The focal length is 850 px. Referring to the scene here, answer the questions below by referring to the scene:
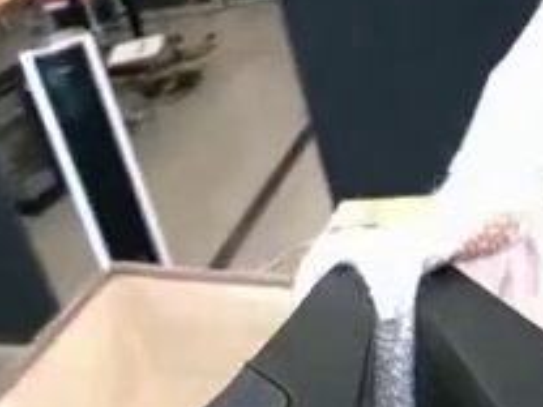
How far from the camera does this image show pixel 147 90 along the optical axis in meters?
4.047

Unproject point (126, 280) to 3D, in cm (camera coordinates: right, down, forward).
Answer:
(-11.0, 5.8, 66.2)

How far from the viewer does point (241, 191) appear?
3007mm

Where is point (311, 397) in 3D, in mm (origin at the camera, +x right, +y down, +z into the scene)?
(3, 15, 68)

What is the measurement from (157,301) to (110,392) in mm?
76

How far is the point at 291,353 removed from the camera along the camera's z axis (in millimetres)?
77

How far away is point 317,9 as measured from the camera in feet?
5.169

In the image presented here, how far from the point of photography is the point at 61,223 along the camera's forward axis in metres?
3.172

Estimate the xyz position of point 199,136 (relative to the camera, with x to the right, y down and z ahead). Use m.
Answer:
(-0.296, -0.283, 3.560)

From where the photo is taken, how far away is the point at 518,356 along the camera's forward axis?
0.076 meters

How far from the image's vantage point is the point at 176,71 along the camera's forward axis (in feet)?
13.122

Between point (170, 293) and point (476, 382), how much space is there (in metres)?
0.588

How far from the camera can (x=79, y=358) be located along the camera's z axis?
0.633 m

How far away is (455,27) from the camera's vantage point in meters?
1.502

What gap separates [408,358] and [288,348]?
21 millimetres
